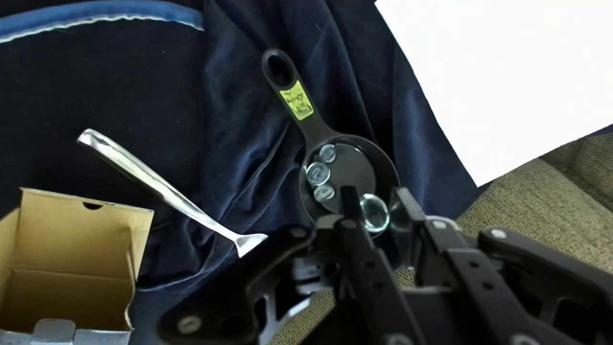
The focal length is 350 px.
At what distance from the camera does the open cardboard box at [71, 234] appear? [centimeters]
25.8 centimeters
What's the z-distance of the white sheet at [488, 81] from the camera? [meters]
0.265 meters
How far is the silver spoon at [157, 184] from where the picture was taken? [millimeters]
270 millimeters
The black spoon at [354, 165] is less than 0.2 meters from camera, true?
Nope
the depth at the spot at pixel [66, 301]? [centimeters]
25.0 centimeters
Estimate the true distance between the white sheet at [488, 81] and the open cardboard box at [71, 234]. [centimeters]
33.0 centimeters
